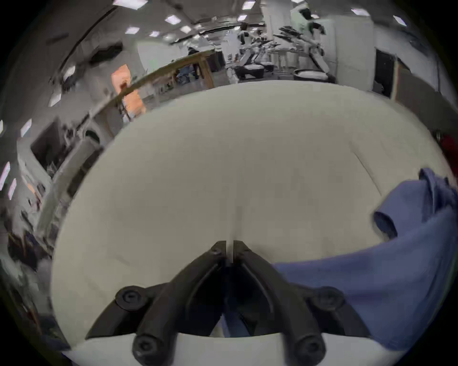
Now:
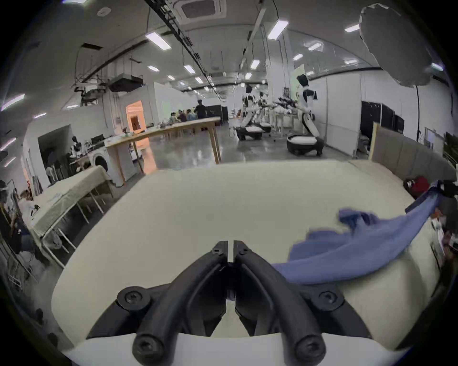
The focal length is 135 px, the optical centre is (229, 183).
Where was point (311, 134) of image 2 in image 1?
[321, 70]
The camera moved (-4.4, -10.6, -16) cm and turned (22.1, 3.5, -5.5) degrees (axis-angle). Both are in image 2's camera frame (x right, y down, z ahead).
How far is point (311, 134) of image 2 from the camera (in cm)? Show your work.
Match in image 1: (321, 70)
Lens distortion: too large to triangulate
Estimated depth ~ 214.2 cm
